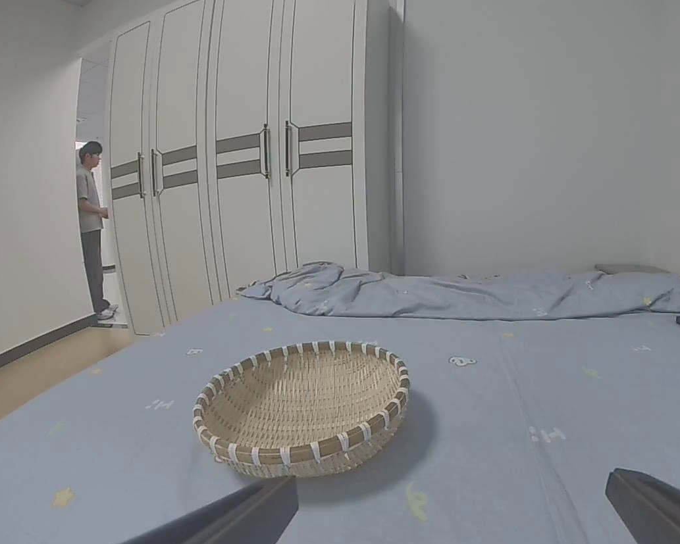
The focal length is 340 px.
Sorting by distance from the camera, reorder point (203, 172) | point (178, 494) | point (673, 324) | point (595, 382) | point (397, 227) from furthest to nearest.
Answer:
point (397, 227), point (203, 172), point (673, 324), point (595, 382), point (178, 494)

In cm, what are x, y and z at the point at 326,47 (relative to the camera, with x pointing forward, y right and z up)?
(140.8, -11.3, 97.9)

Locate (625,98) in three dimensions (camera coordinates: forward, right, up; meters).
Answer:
(1.376, 1.492, 1.064)

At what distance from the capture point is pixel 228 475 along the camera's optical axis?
372 millimetres

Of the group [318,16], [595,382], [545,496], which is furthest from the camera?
[318,16]

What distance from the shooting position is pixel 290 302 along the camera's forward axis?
1079 mm

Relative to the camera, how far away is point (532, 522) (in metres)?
0.23

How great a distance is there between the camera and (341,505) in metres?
0.30

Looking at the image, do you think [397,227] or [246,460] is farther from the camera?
[397,227]

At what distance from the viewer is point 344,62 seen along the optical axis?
1.39m

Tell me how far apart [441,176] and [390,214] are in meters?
0.35

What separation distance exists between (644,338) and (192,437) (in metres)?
0.92

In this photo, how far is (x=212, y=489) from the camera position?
13.76 inches

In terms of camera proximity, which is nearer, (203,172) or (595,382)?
(595,382)

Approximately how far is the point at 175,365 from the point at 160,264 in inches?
51.72

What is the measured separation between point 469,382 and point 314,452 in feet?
1.08

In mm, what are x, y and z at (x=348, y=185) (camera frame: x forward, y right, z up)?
(1473, 28, 369)

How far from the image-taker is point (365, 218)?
1477 mm

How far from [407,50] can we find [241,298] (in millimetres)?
1574

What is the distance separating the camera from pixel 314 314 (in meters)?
1.00

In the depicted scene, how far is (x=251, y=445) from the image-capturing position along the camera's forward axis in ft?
1.33

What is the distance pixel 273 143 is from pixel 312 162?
0.21 m

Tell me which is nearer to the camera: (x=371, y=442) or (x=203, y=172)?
(x=371, y=442)
